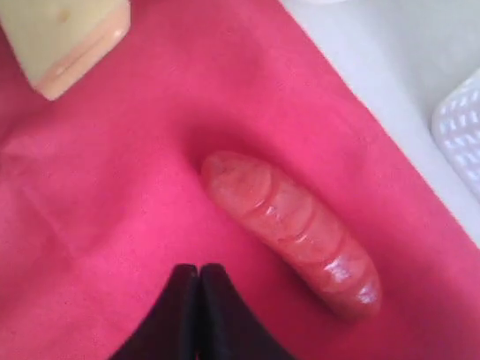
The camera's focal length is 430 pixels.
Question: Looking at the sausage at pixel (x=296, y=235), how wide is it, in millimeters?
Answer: 28 mm.

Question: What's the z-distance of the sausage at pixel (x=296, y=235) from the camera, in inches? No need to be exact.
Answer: 7 in.

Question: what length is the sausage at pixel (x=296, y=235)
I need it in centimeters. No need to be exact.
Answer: 9 cm.

